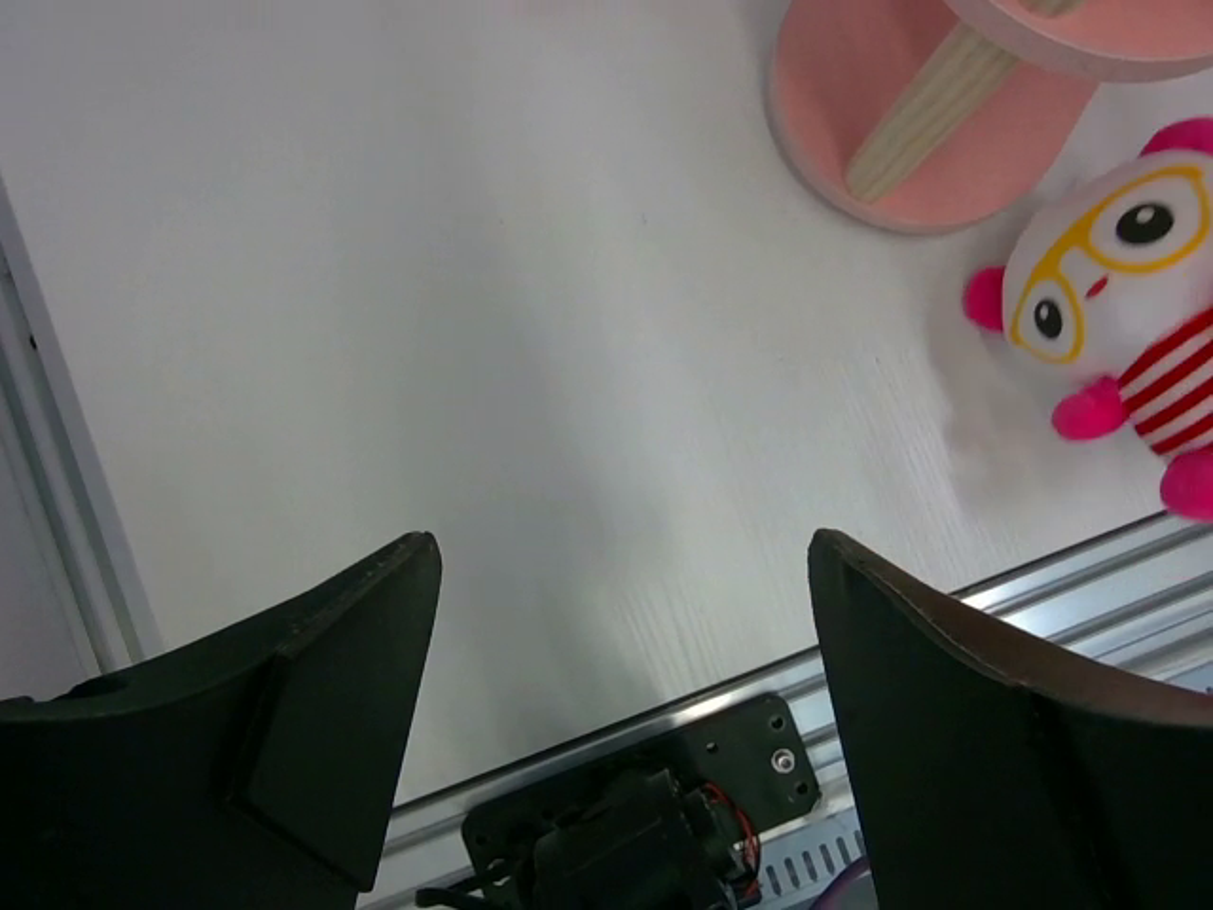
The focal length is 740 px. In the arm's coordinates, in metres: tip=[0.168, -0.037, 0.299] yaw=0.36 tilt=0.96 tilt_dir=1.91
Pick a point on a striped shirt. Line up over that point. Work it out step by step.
Striped shirt: pixel (1168, 380)
Spot straight below the gripper: (612, 532)
Gap right in the image ~ 0.254 m
Gap up in the image ~ 0.071 m
Image right, in the arm's axes = (cos(yaw), sin(yaw)) = (cos(0.36), sin(0.36)) = (0.936, 0.352)
Image up, in the arm's axes = (-sin(yaw), cos(yaw)) = (-0.352, 0.936)
Move = gap right * image right + gap up * image up = 0.254 * (0.936, 0.352) + 0.071 * (-0.352, 0.936) = (0.213, 0.156) m
Goal = tip + move = (0.168, -0.037) + (0.213, 0.156) = (0.381, 0.119) m
Length of the move = sqrt(0.213**2 + 0.156**2) = 0.264 m
Lined up already (within 0.02 m)? 0.264 >= 0.02, so no
